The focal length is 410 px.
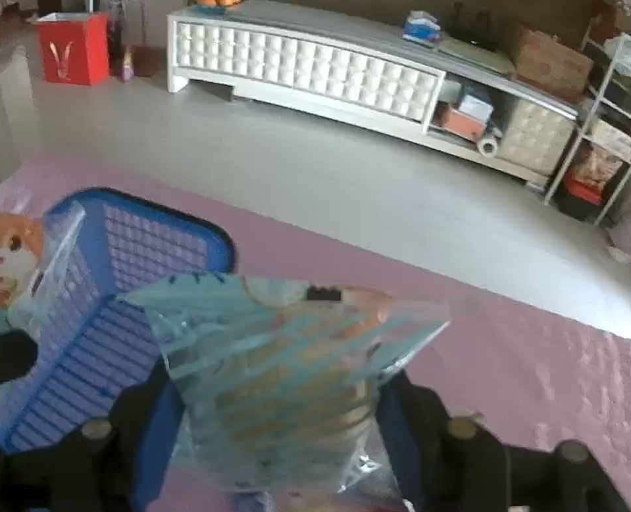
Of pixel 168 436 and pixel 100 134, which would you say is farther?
pixel 100 134

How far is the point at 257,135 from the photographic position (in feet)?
4.787

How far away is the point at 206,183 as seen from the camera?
123.9 centimetres

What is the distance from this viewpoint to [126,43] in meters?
1.693

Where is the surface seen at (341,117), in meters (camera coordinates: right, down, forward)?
(0.109, -0.548, 1.535)

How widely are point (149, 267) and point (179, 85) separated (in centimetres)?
154.5

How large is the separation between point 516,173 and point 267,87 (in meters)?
1.085

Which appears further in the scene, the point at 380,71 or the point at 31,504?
the point at 380,71

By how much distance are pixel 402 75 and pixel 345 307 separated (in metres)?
1.470

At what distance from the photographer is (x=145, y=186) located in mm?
513

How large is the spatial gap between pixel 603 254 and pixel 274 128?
1449mm

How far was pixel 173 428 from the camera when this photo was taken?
0.096 meters

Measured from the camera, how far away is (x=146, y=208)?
1.024ft

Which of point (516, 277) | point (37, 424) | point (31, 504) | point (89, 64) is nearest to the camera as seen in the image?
point (31, 504)

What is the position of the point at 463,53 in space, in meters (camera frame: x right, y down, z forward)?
(0.559, -0.732, 1.269)

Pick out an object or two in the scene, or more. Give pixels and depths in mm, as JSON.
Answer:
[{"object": "pink tablecloth", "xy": [573, 392], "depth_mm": 395}, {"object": "striped blue packet", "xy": [290, 366], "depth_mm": 102}]

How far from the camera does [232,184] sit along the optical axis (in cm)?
125.2

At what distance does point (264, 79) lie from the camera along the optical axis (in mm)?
1500
